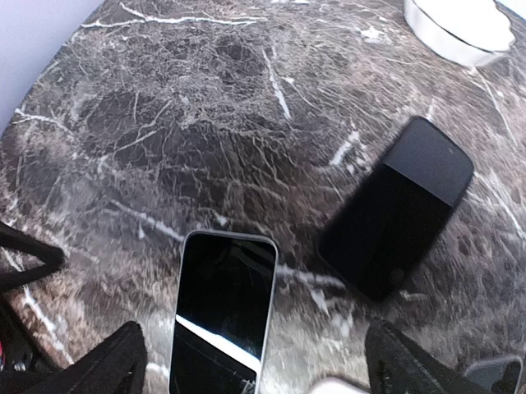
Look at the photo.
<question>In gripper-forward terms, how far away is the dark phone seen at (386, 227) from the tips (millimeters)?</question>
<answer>100 millimeters</answer>
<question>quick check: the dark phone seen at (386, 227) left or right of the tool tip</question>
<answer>right</answer>
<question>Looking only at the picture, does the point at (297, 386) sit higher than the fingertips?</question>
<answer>no</answer>
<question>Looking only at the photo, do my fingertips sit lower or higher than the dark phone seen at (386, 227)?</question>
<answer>lower</answer>
